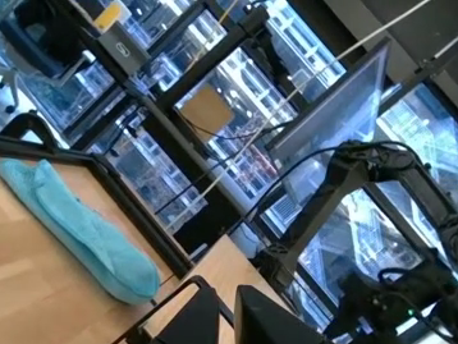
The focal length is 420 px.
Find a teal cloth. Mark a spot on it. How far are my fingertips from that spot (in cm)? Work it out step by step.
Where the fingertips would meet: pixel (216, 304), depth ≈ 11.0 cm
Teal cloth: pixel (118, 265), depth ≈ 51.8 cm
Ahead = object depth - fingertip depth = 51.8 - 11.0 = 40.8 cm
Right of the fingertips ≈ -8.4 cm
Down from the fingertips ≈ 2.2 cm
Total distance = sqrt(ahead^2 + right^2 + down^2) = sqrt(40.8^2 + (-8.4)^2 + 2.2^2) = 41.7 cm
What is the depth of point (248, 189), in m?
1.283
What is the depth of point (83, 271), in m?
0.495
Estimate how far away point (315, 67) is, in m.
2.809
